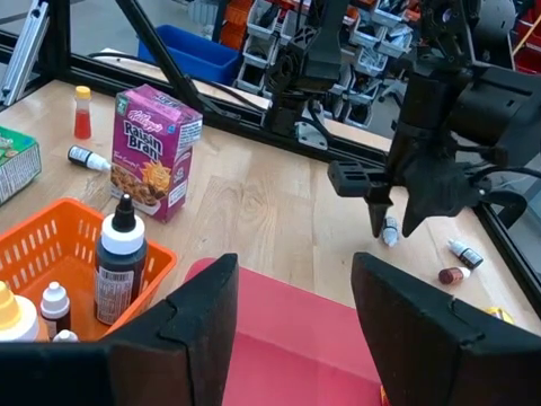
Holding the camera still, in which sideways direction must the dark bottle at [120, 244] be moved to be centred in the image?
right
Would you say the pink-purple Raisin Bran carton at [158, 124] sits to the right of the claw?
no
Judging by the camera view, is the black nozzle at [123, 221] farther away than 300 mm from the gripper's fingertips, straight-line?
no
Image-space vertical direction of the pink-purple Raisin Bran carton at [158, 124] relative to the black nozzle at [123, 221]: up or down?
up
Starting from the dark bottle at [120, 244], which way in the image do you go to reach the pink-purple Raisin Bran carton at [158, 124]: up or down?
up
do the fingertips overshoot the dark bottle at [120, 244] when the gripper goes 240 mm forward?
yes
